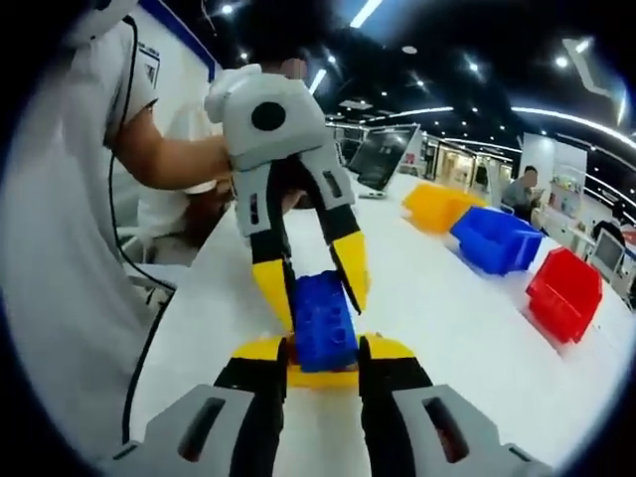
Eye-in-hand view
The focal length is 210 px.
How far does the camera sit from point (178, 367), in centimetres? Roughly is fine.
10
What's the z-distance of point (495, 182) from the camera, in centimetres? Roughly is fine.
98
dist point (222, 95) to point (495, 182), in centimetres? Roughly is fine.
150
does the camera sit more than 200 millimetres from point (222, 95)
No.
